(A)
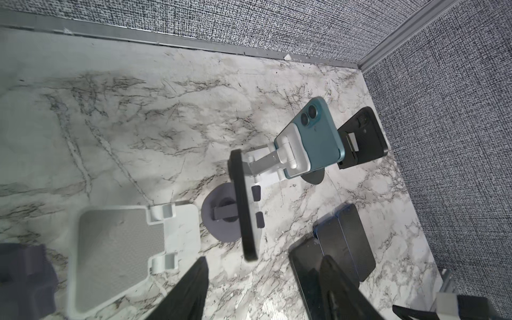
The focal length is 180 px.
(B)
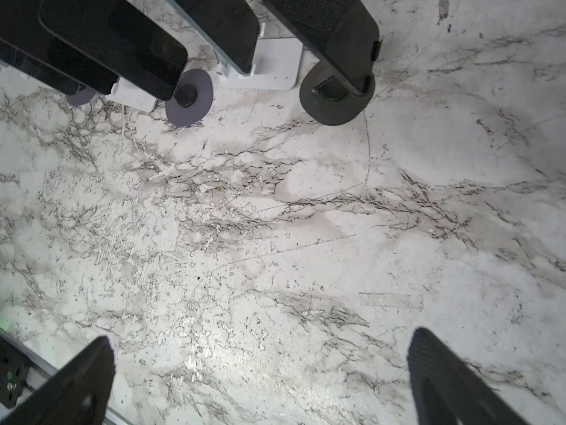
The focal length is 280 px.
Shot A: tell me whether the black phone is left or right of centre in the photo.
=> Right
